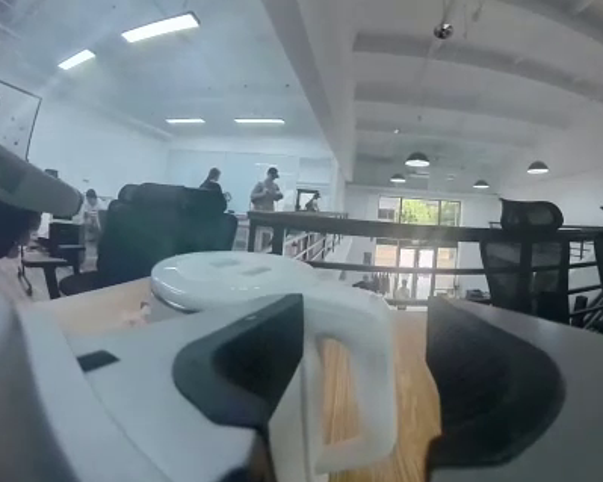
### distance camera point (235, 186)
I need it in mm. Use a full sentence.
Along the camera's viewing axis, point (235, 186) is 6201 millimeters out.

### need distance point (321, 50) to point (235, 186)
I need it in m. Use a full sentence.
The estimated distance from point (235, 186) to point (321, 50) is 5.122 meters.

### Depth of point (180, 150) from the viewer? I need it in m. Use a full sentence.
Point (180, 150) has a depth from the camera of 6.467 meters.

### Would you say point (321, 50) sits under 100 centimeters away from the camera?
No

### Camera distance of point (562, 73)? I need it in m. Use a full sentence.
Along the camera's viewing axis, point (562, 73) is 1.483 meters out.

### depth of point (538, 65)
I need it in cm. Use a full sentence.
In this image, the depth of point (538, 65) is roughly 165.6 centimeters.

